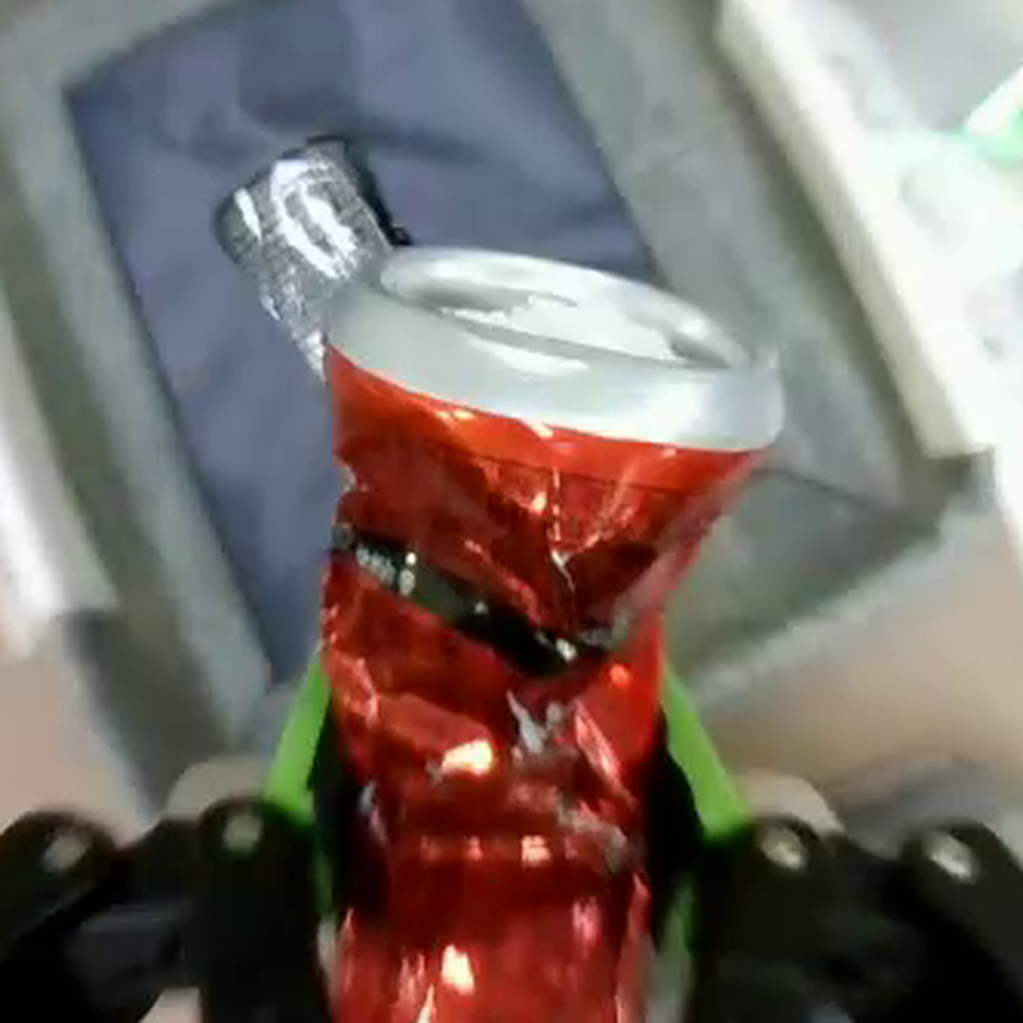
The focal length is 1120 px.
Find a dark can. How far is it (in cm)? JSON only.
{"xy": [296, 231], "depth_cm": 32.1}
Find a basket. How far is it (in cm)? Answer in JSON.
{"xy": [10, 23], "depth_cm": 34.6}
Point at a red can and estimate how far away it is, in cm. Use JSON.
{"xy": [508, 695], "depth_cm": 11.8}
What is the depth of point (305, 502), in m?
0.340
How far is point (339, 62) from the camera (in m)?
0.358
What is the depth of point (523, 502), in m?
0.110
